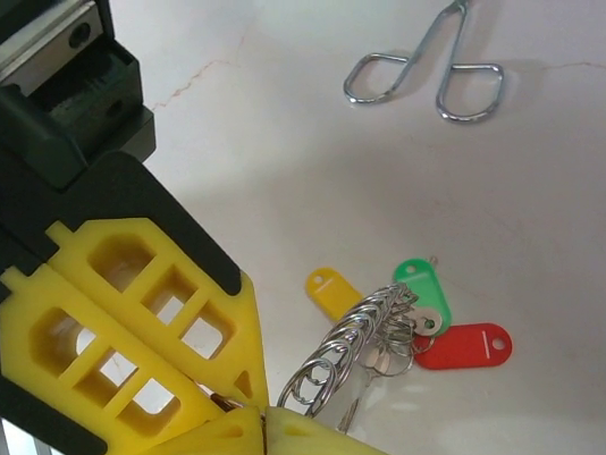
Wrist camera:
1. Pushing the red tag near <478, 345> leftward: does that bring it nearer the image centre?
Yes
2. If this photo were printed on thin paper, held up to a light and viewed from the back, on which side would the red tag near <478, 345> be: right or left?
Left
